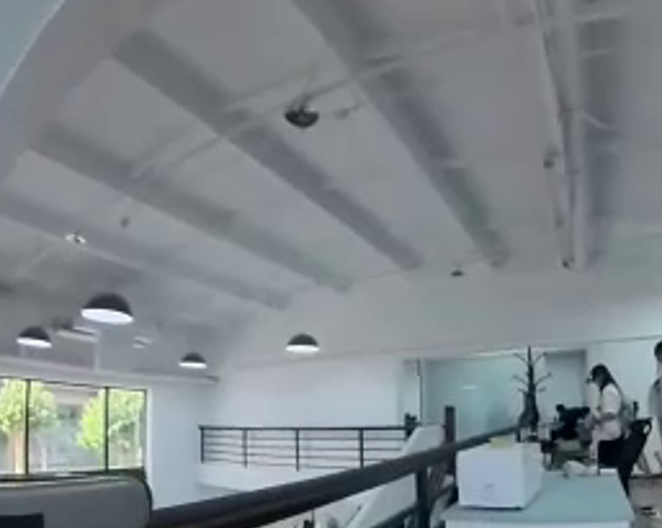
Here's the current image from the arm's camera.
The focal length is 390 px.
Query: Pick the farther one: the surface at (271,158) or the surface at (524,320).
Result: The surface at (524,320) is more distant.
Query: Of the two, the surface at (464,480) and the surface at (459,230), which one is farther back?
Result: It would be the surface at (459,230).
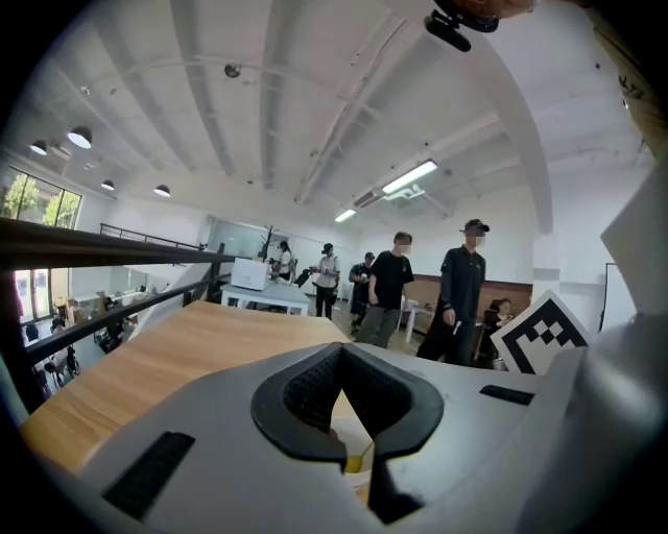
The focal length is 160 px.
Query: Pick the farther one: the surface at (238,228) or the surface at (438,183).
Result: The surface at (238,228) is more distant.
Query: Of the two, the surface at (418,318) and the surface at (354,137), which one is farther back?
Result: It would be the surface at (418,318).
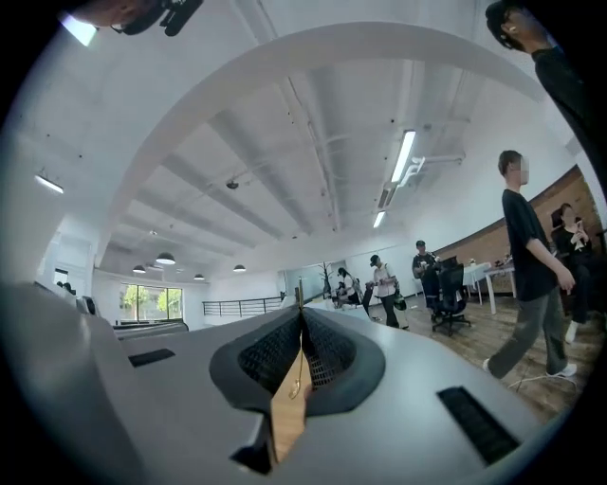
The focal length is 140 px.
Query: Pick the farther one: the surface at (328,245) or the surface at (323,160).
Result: The surface at (328,245) is more distant.
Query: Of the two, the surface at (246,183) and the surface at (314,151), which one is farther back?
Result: It would be the surface at (246,183).
